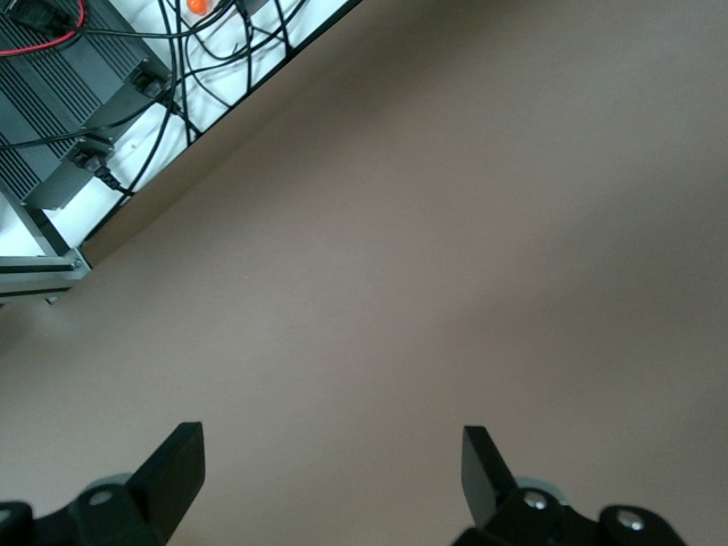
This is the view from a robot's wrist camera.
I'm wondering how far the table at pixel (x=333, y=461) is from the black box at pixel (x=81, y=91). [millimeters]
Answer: My estimate is 528 mm.
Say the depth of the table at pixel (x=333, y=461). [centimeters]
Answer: The depth is 53.5 cm.
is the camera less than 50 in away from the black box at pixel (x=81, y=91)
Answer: Yes.
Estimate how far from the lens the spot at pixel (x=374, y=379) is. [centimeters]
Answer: Depth: 52.2 cm.
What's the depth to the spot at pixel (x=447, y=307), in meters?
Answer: Estimated at 0.504 m.
